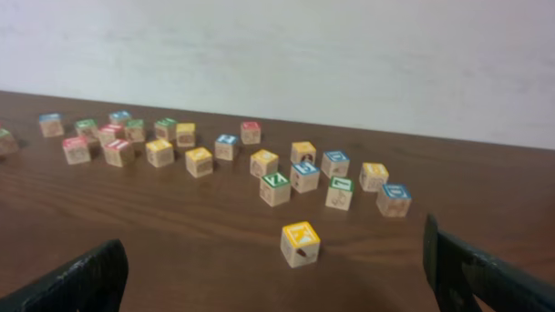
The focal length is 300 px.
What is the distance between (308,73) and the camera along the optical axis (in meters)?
0.576

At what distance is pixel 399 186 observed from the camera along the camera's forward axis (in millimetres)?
390

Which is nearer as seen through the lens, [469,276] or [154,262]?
[469,276]

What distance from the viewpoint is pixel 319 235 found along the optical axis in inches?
13.67

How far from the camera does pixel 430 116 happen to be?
1.937 feet

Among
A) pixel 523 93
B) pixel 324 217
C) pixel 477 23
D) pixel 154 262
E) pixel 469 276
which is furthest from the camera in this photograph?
pixel 523 93

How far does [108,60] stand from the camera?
61.0cm

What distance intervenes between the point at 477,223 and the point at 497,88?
30.6 centimetres

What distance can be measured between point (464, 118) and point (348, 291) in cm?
46.9

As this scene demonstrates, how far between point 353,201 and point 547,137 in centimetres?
46.8

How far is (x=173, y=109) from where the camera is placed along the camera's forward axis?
644 millimetres

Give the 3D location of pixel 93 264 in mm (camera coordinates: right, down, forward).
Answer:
(-49, 29, 77)

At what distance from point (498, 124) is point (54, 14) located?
908mm

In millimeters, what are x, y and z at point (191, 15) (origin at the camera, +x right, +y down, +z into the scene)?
(-161, -265, 548)

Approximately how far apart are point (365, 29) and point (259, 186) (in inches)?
13.42

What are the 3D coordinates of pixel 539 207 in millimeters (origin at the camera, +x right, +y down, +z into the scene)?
(371, 73, 425)

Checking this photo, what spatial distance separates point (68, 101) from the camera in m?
0.645

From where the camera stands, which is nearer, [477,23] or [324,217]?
[324,217]

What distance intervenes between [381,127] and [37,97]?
0.761 m

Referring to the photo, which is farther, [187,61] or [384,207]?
[187,61]

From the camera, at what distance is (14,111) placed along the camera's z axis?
22.76 inches

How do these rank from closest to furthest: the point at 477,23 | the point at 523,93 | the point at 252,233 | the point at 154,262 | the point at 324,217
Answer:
the point at 154,262 → the point at 252,233 → the point at 324,217 → the point at 477,23 → the point at 523,93

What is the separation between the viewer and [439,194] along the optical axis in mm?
435
